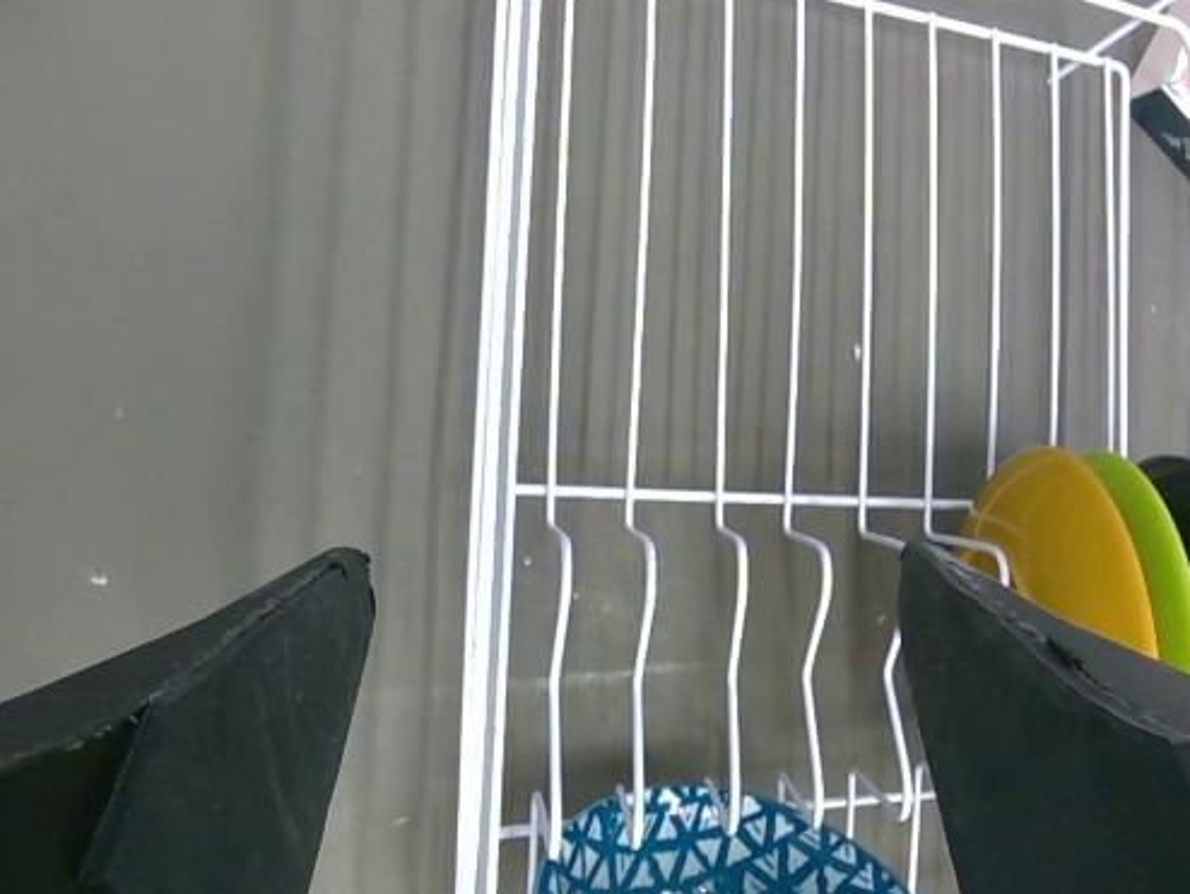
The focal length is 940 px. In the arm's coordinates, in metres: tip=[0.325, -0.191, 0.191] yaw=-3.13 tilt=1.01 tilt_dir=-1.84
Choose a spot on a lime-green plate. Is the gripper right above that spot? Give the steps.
Lime-green plate: pixel (1155, 536)
Where the gripper would land: (428, 544)
Error right in the image ≈ 0.177 m
Error up in the image ≈ 0.003 m
Image right, in the arm's axes = (cos(yaw), sin(yaw)) = (cos(-3.13), sin(-3.13)) = (-1.000, -0.012)
Image up, in the arm's axes = (-sin(yaw), cos(yaw)) = (0.012, -1.000)
Move = error right · image right + error up · image up = 0.177 · (-1.000, -0.012) + 0.003 · (0.012, -1.000) = (-0.177, -0.005) m
Target = tip + move = (0.325, -0.191) + (-0.177, -0.005) = (0.148, -0.196) m
Distance to move = √((-0.177)² + (-0.005)²) = 0.177 m
Lined up (within 0.02 m)? 0.177 ≥ 0.02, so no
